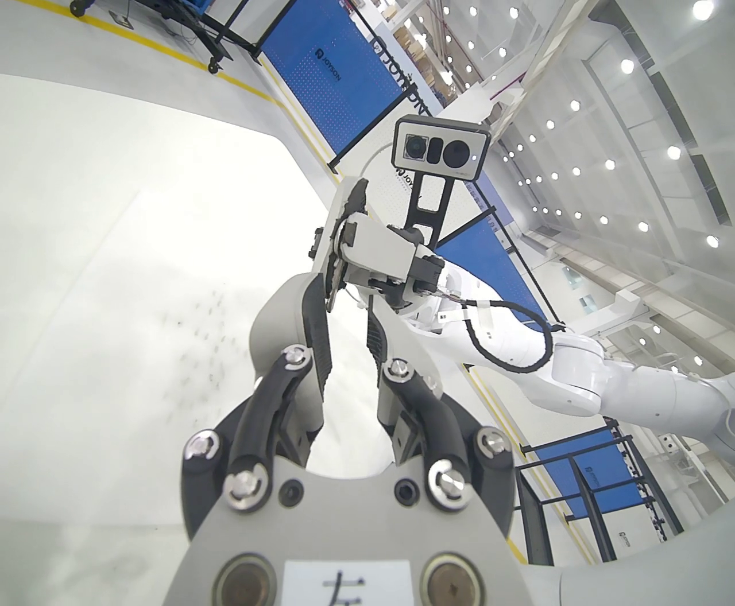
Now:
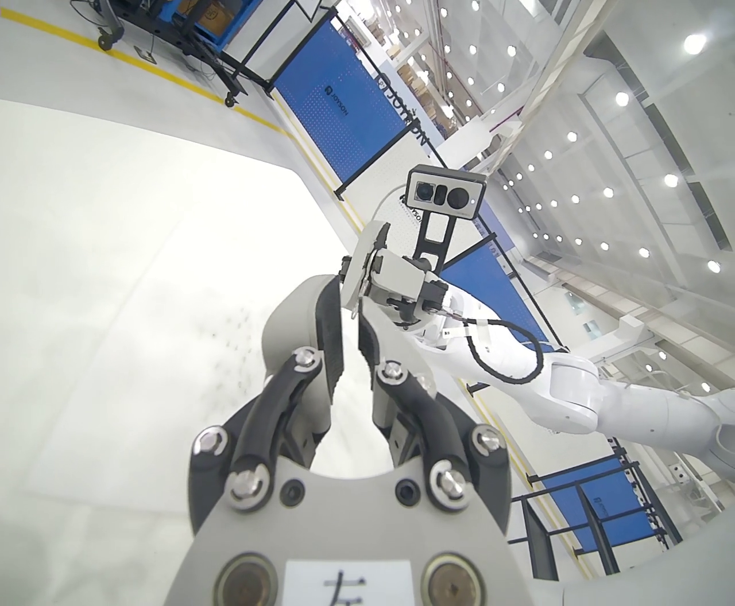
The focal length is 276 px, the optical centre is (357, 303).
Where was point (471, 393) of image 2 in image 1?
[467, 369]
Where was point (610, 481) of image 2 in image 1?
[602, 453]
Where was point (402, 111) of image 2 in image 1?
[399, 77]
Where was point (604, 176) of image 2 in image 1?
[607, 147]
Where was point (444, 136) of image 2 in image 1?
[443, 105]
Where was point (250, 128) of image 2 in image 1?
[236, 96]
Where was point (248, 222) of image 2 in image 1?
[222, 194]
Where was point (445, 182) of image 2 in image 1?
[440, 133]
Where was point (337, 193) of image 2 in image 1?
[331, 165]
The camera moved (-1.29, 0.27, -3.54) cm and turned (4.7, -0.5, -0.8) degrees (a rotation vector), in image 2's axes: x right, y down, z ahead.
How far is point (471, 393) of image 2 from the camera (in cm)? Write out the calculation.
Match in image 1: (467, 369)
Lens distortion: small
Corrected for the turn = (467, 369) rotated by (-4.7, 0.5, 0.8) degrees = (471, 395)
Disparity in y = 395 - 393 = 2 px, too small to triangulate
Depth: about 332.3 cm
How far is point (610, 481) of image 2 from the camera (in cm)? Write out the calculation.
Match in image 1: (602, 453)
Lens distortion: too large to triangulate
Depth: about 282.8 cm
